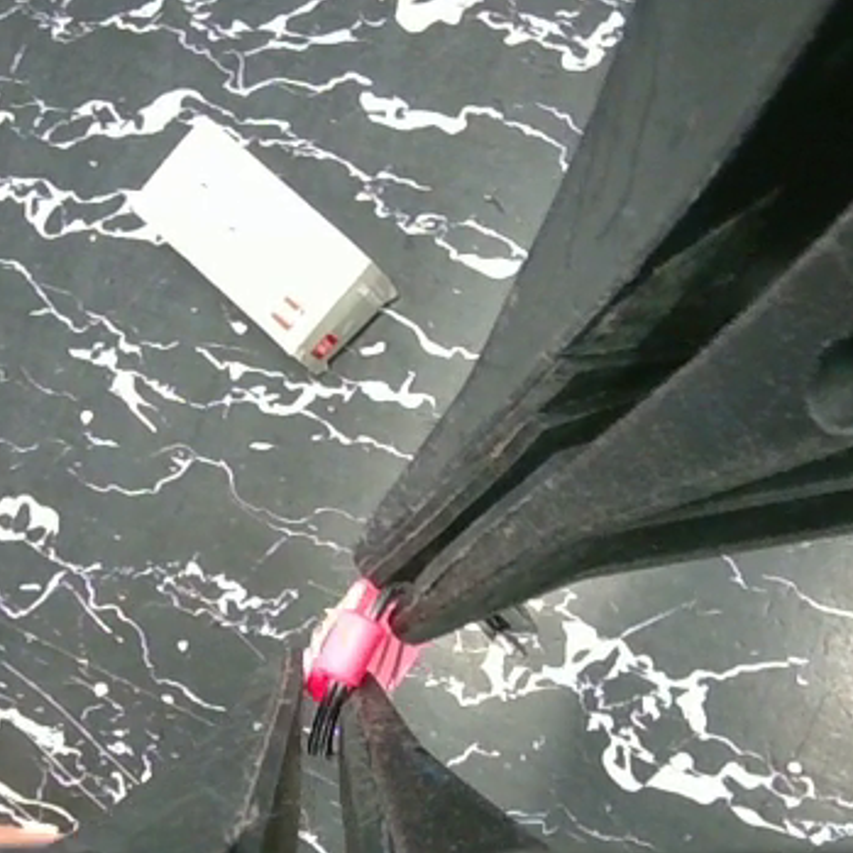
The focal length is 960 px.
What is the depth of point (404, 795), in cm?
9.6
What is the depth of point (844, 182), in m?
0.095
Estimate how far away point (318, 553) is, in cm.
44.4
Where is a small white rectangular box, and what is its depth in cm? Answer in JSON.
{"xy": [230, 218], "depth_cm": 42.6}
